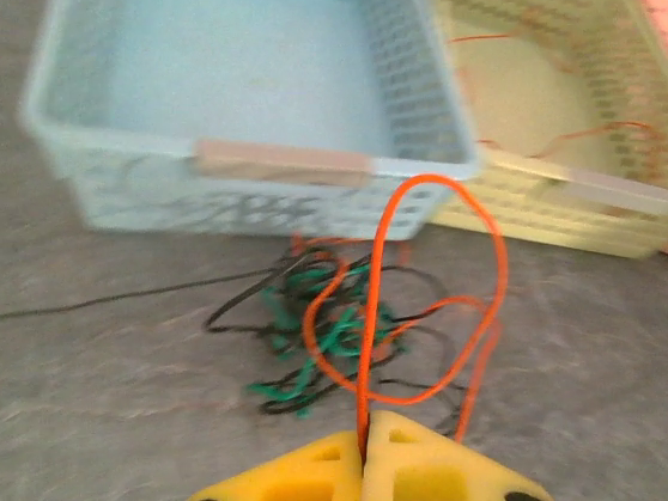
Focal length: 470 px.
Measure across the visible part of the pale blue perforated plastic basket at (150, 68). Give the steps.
Physical span ~ 21.0 cm
Edges: (23, 108), (463, 108)
Span in the image = 463 - 23 = 440 px
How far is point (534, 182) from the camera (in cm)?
27.8
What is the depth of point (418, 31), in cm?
31.0
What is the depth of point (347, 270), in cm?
28.5
